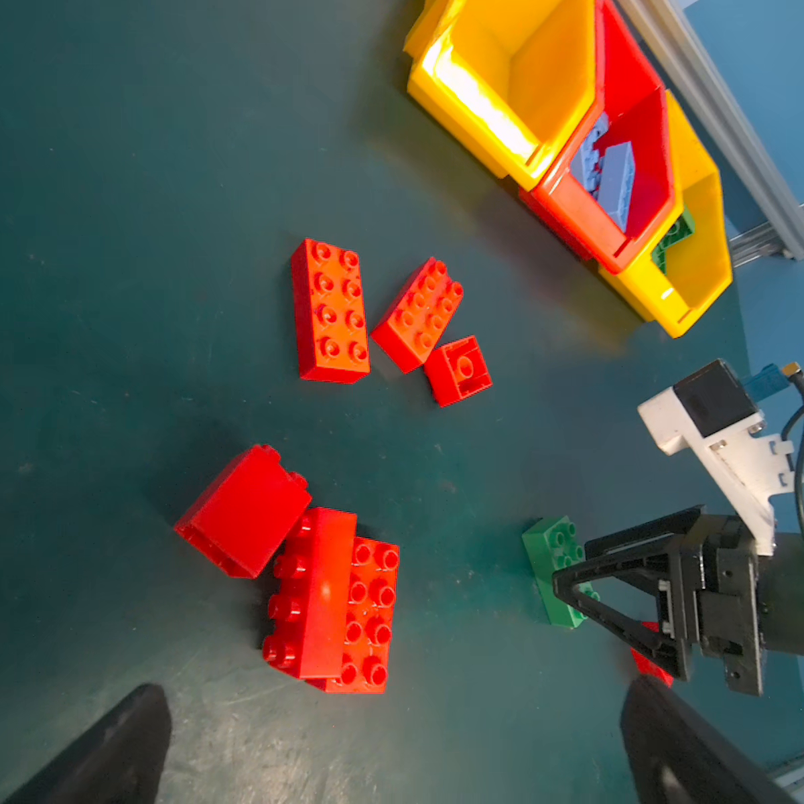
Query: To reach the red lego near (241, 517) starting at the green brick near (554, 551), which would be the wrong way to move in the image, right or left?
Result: right
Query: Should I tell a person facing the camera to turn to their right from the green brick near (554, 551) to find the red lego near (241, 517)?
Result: yes
